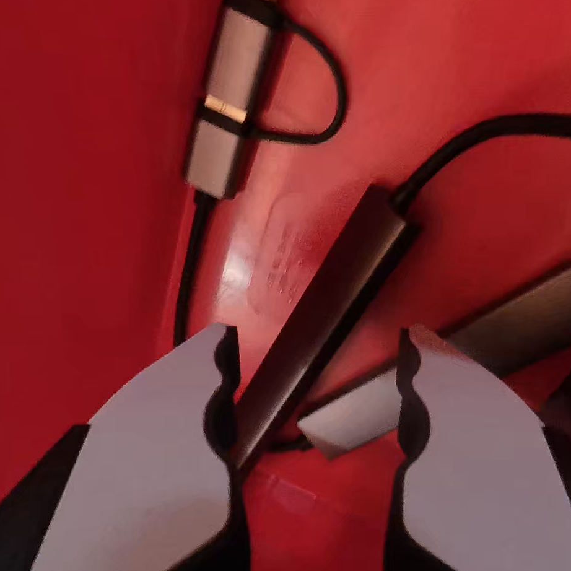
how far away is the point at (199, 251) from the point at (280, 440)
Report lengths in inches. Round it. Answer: 3 inches
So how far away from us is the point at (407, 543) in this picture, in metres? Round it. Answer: 0.06 metres
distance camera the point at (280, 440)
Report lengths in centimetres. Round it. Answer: 19 centimetres
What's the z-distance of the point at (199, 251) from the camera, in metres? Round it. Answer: 0.17 metres
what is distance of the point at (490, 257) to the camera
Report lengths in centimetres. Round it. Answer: 14 centimetres
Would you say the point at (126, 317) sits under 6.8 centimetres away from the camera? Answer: no
